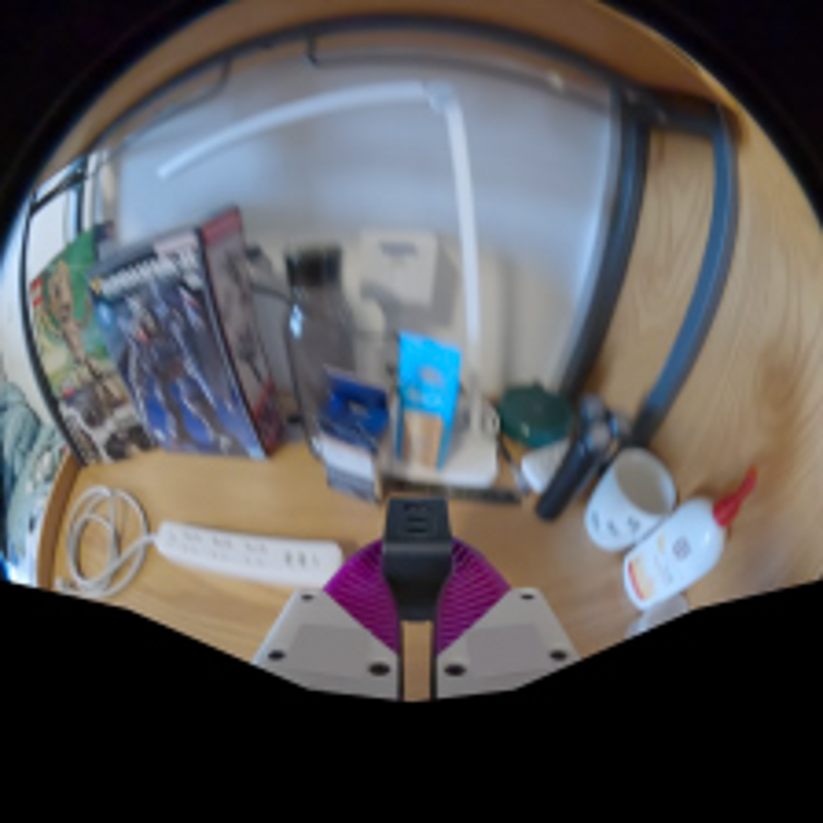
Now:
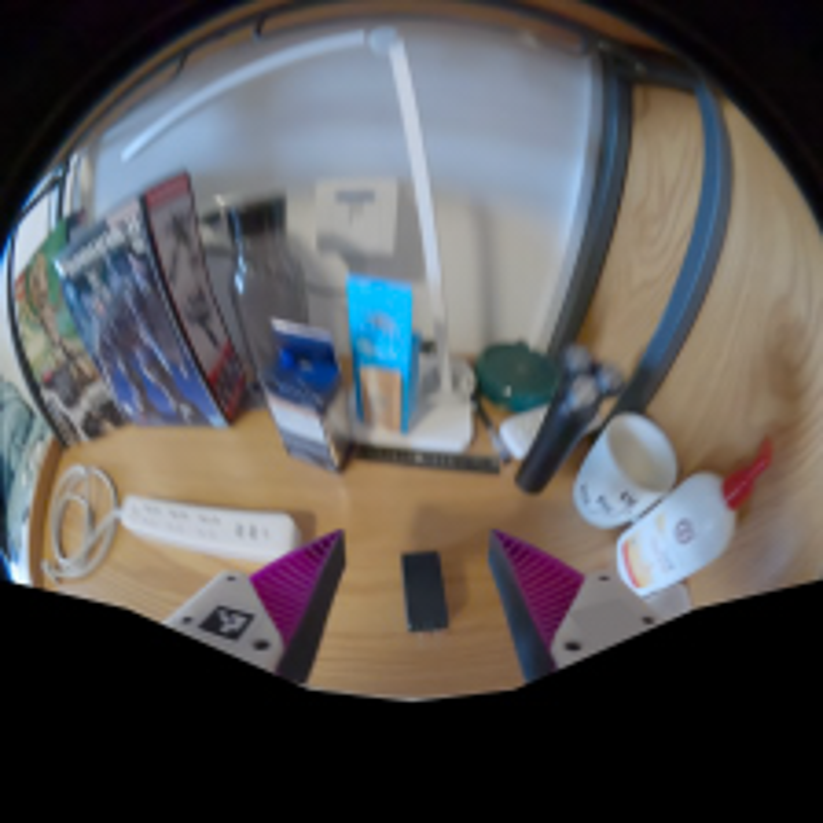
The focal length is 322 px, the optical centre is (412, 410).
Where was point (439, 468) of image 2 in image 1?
[467, 500]
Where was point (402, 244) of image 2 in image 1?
[438, 296]
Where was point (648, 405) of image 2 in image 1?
[651, 440]
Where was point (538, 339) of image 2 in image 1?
[551, 380]
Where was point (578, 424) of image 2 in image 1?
[593, 462]
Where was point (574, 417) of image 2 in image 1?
[590, 456]
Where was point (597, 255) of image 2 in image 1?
[607, 304]
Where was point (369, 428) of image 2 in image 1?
[406, 464]
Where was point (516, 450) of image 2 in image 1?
[535, 483]
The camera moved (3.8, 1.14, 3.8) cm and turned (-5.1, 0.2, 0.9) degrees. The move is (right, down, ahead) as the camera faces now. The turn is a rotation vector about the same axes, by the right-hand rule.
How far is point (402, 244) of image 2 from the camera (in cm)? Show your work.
In image 1: (438, 296)
Lens distortion: too large to triangulate
Depth ~ 37.0 cm
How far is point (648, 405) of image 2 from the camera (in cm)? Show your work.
In image 1: (651, 440)
Lens distortion: too large to triangulate
Depth ~ 28.9 cm
